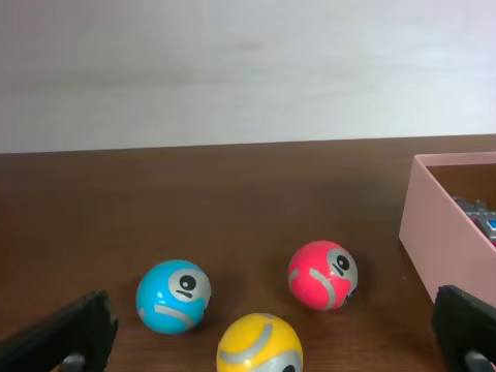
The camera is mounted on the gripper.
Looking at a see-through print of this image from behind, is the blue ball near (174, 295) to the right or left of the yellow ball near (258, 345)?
right
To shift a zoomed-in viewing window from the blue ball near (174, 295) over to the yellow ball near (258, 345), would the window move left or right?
right
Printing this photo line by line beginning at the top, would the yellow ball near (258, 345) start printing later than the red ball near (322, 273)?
yes
